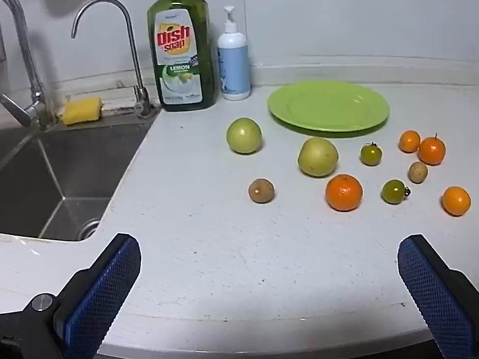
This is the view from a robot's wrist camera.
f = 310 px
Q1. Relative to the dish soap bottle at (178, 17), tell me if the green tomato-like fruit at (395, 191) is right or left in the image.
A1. right

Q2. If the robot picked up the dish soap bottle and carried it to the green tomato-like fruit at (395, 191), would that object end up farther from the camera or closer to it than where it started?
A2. closer

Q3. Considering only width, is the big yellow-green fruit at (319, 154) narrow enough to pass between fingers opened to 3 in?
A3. yes

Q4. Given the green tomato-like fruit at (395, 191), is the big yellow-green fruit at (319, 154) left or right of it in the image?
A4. left

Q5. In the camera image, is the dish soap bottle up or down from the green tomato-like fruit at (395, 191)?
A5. up

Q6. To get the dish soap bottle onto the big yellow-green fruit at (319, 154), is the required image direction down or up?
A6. down

